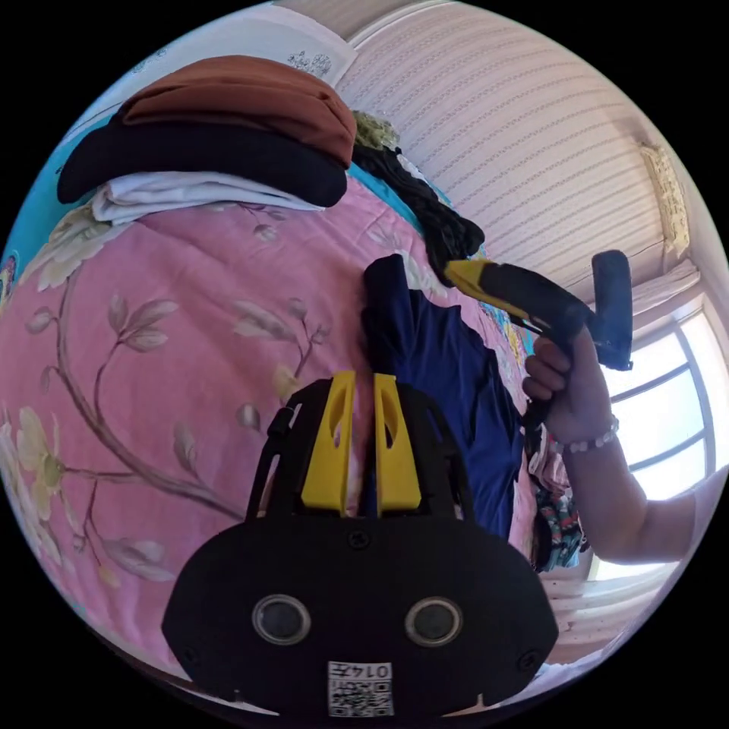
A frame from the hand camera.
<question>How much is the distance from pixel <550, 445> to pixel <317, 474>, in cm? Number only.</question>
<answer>87.8</answer>
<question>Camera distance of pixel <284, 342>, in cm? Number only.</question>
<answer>17.9</answer>
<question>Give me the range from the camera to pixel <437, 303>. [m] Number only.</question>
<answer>0.420</answer>
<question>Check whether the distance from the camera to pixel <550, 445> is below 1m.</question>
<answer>yes</answer>
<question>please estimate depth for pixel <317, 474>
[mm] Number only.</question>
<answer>68</answer>
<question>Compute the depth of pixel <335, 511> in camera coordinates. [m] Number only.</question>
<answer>0.059</answer>
